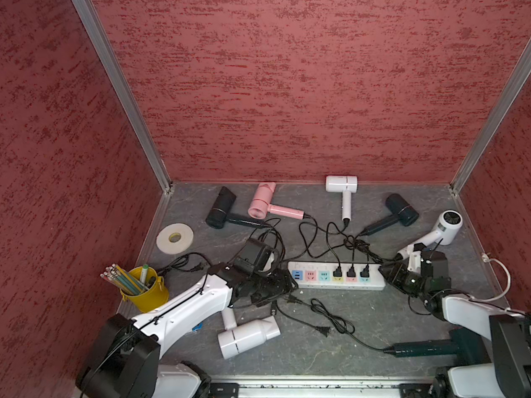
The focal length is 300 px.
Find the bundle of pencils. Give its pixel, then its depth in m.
(114, 273), 0.781 m
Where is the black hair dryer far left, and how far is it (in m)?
(218, 215), 1.066 m
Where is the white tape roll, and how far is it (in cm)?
(174, 238), 105.8 cm
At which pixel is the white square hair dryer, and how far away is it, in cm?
(346, 184), 115.5 cm
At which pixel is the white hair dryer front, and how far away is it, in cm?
(236, 339), 78.7 cm
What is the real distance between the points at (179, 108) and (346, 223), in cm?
69.1
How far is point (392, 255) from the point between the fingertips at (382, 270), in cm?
10.8
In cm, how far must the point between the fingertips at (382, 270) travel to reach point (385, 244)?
14.0
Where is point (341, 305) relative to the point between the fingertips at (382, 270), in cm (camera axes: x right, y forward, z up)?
-13.0, -2.3, -10.2
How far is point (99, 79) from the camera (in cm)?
85.7
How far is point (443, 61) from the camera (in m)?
0.880
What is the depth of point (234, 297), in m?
0.610
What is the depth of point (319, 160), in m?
1.165
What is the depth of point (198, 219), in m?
1.114
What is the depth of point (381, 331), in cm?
86.9
